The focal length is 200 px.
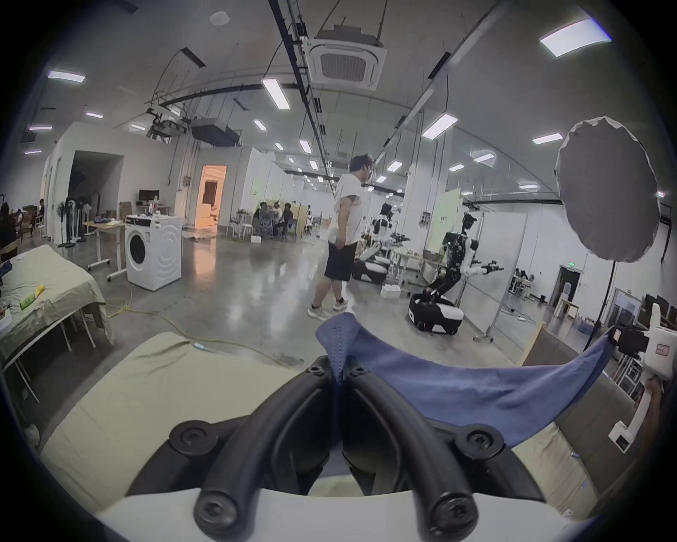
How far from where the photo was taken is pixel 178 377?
50.3cm

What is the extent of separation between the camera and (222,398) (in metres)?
0.504

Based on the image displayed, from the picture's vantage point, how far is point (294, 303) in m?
2.390

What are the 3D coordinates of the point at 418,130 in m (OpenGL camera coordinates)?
(2.584, 4.602, -5.145)

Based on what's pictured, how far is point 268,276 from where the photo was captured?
10.131 feet

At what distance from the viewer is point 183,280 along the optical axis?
215.9 centimetres

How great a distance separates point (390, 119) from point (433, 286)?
6.239 metres

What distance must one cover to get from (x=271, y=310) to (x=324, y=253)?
3.795 m

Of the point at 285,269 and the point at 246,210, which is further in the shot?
the point at 246,210

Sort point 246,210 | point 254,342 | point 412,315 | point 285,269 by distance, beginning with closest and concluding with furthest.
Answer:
point 254,342 < point 412,315 < point 285,269 < point 246,210

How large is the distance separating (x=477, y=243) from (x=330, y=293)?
6.952 ft

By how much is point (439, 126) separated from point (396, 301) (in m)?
3.561

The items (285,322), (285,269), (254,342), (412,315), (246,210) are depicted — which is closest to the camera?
(254,342)

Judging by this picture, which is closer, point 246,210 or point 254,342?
point 254,342

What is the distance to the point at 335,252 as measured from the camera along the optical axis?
190.4 centimetres

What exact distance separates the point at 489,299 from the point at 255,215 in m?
6.437

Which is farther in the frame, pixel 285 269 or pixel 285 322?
pixel 285 269

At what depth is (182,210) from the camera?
549.0cm

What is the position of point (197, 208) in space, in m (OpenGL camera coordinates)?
(-5.130, 2.323, -5.915)

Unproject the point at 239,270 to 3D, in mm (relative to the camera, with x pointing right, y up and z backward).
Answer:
(-1619, 25, -3038)

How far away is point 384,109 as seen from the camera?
501.0cm

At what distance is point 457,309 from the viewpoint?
2.247 meters

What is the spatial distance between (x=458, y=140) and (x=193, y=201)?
9.929m
